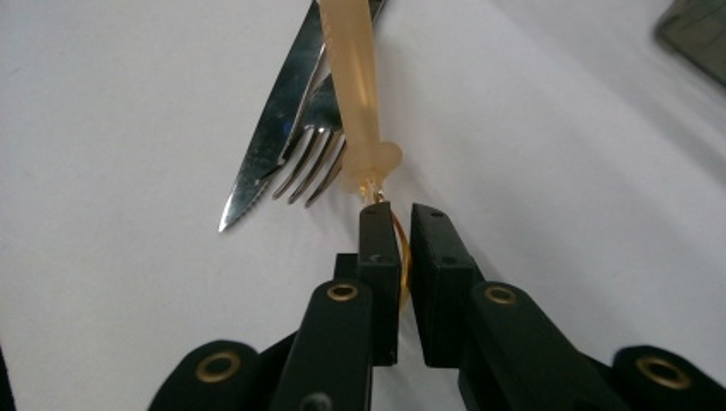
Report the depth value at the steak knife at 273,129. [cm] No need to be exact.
14 cm
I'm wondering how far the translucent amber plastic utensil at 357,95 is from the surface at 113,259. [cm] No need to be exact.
10 cm
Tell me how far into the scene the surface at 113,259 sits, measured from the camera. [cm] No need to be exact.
13 cm
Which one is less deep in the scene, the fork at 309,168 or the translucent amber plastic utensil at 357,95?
the translucent amber plastic utensil
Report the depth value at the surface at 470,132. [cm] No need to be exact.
14 cm
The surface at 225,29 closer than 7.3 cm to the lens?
no
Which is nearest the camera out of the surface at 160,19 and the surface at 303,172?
the surface at 303,172
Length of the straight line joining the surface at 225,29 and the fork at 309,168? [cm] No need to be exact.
8 cm
